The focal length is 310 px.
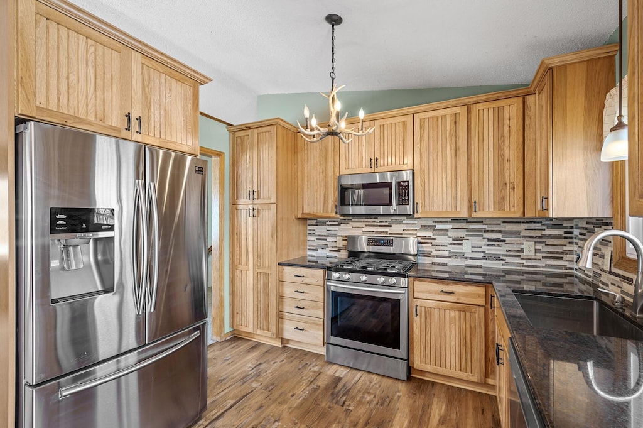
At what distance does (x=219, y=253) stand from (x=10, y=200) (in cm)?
228

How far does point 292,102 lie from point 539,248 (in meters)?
3.05

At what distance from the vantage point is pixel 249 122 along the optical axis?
12.7ft

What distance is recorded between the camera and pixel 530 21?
1.95 m

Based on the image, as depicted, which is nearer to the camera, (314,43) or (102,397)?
(102,397)

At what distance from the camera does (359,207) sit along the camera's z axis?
10.4 ft

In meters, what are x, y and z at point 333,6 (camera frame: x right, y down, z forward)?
(0.08, -1.34, 1.99)

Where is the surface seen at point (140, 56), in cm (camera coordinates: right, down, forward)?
(-108, -94, 184)

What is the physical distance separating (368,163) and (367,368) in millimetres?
1963

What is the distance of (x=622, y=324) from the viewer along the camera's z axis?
1.41m

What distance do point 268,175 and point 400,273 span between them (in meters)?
1.71

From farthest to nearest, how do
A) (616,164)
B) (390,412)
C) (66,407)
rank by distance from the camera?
(390,412) > (616,164) > (66,407)

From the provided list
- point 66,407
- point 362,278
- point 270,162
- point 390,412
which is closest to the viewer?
point 66,407

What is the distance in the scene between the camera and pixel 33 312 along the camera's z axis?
4.44 ft

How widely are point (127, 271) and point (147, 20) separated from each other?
1737mm

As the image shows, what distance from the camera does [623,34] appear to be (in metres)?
1.83

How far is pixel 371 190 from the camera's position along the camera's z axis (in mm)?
3131

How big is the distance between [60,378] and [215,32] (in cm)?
238

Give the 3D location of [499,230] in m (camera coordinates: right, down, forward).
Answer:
(1.66, 0.16, 2.87)

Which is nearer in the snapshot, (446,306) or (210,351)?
(446,306)

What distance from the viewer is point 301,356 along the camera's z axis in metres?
3.14

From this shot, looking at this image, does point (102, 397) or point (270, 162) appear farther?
point (270, 162)

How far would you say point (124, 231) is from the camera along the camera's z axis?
1.68 m
